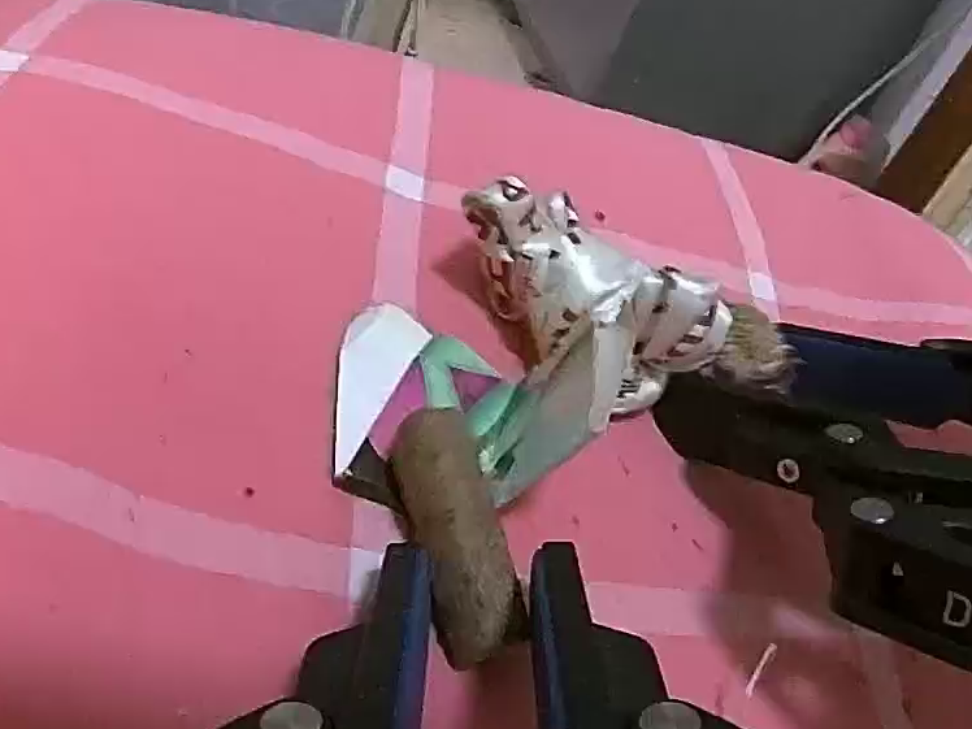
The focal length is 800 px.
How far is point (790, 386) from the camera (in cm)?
18.2
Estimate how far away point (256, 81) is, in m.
0.195
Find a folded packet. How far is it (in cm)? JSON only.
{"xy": [413, 386], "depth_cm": 14.6}
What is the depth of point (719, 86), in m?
1.084
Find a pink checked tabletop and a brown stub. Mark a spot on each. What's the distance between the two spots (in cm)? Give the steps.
Pink checked tabletop: pixel (11, 399), depth ≈ 11.5 cm
Brown stub: pixel (452, 529), depth ≈ 12.4 cm
Difference across the image ≈ 7.5 cm
Depth difference = 12.4 − 11.5 = 0.9 cm
Total distance = √(difference across the image² + depth difference²) = √(7.5² + 0.9²) = 7.6 cm
